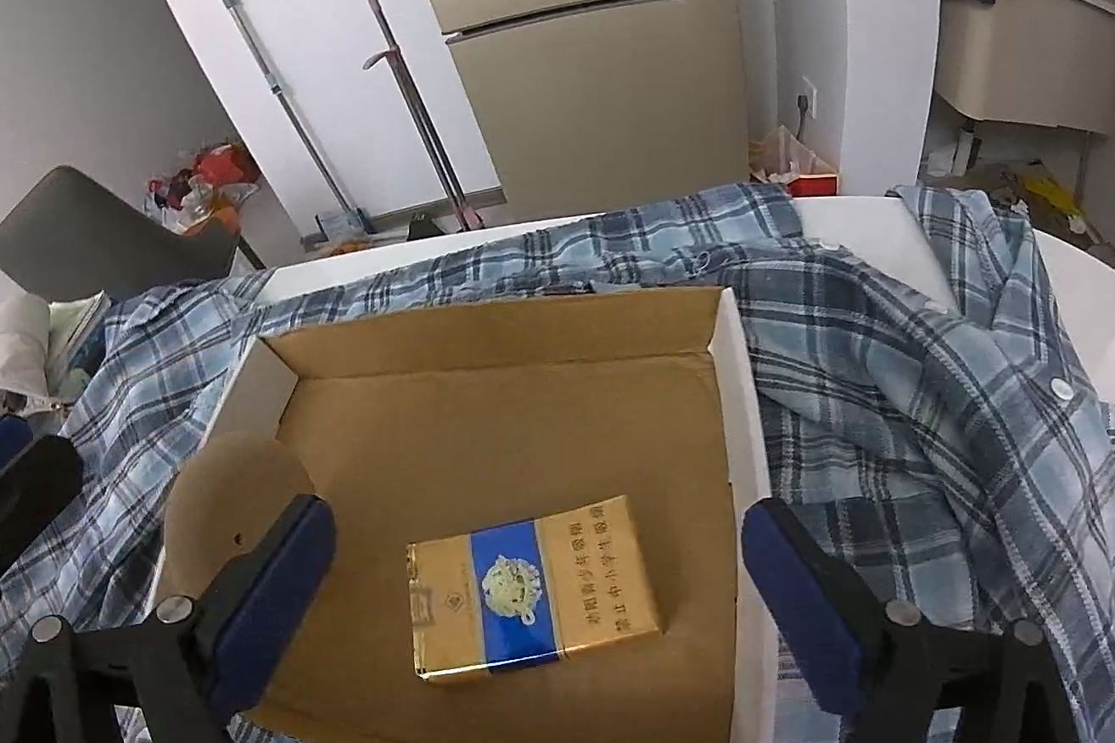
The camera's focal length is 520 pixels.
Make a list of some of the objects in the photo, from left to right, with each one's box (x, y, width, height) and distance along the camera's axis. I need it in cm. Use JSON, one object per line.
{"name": "red plastic bag", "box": [193, 142, 68, 46], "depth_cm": 236.9}
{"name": "gold cigarette pack", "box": [407, 496, 254, 187], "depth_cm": 16.3}

